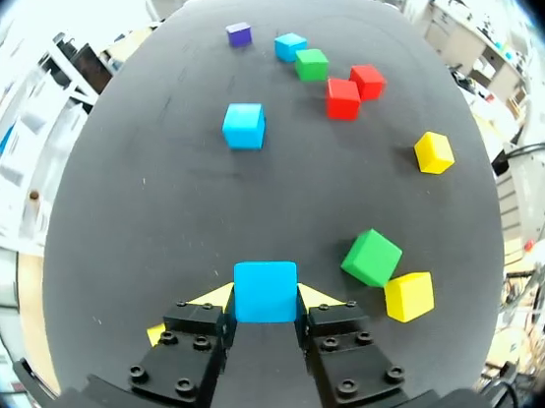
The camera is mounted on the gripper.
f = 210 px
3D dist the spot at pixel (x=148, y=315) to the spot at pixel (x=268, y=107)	9.5 inches
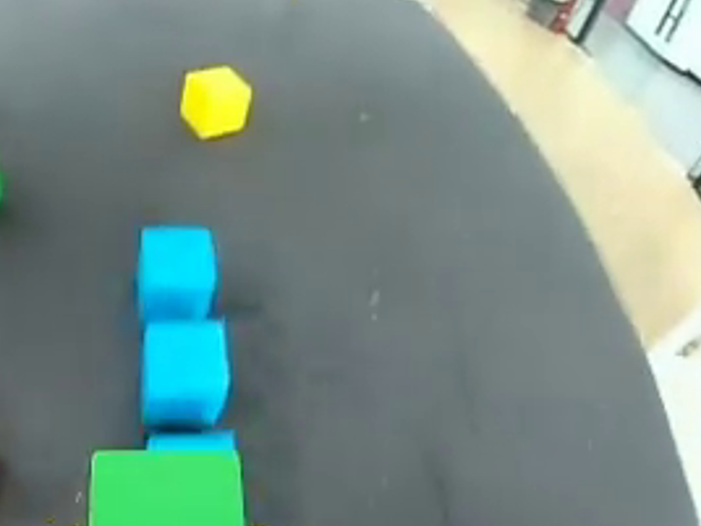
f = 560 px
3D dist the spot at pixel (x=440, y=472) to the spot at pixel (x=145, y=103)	11.3 inches
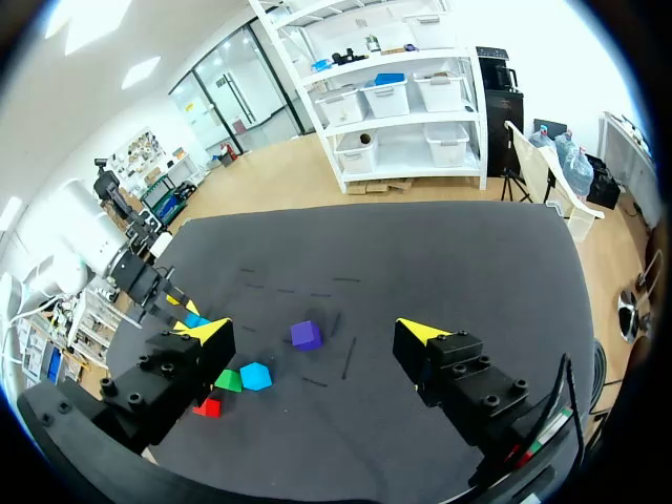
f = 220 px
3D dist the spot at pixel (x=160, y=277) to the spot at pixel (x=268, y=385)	10.1 inches
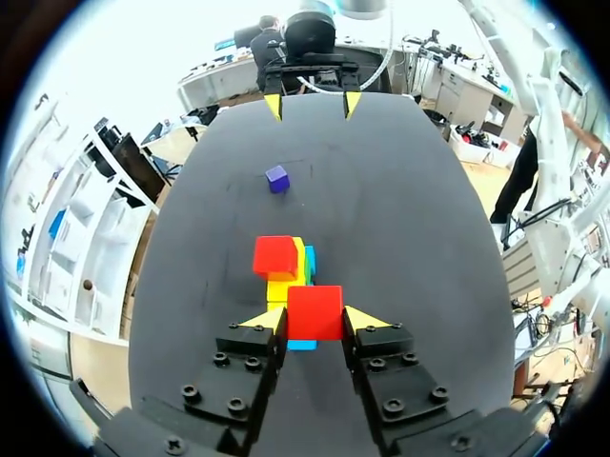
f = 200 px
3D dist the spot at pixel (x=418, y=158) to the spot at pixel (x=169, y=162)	55.9 inches
